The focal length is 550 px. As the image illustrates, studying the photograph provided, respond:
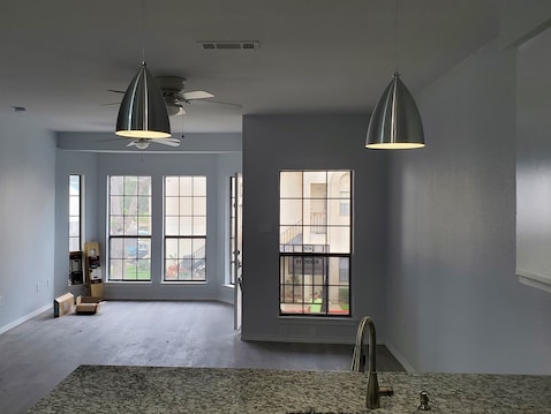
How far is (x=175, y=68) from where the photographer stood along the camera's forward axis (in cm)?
437

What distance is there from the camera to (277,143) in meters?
6.71

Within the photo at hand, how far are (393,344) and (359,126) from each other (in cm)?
259

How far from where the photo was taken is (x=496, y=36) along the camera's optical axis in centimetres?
352

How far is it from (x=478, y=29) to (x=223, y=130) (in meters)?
5.42

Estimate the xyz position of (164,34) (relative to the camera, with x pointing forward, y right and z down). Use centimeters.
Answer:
(346, -71, -110)

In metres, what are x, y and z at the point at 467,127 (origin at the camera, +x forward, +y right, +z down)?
(3.98, 1.37, -0.57)

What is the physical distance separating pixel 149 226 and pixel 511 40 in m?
7.97

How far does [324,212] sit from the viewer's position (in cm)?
695

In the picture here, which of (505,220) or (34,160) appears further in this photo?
(34,160)

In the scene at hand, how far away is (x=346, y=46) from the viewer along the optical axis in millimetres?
3781

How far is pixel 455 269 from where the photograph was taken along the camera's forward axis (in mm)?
4151

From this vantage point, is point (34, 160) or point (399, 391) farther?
point (34, 160)

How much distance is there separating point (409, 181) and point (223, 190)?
453 cm

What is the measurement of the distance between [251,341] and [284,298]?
2.21 ft

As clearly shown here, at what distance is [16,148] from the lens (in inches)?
283

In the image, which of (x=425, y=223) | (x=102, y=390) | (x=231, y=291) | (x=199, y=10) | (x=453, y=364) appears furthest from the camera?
(x=231, y=291)

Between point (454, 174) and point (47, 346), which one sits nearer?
point (454, 174)

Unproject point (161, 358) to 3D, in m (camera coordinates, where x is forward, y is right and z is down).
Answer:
(5.89, -1.24, 1.65)

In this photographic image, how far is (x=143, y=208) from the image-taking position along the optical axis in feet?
31.6

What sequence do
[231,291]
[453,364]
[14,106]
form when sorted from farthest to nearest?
[231,291]
[14,106]
[453,364]

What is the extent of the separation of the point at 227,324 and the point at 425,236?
3.58 meters

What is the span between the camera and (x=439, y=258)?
4.56 meters
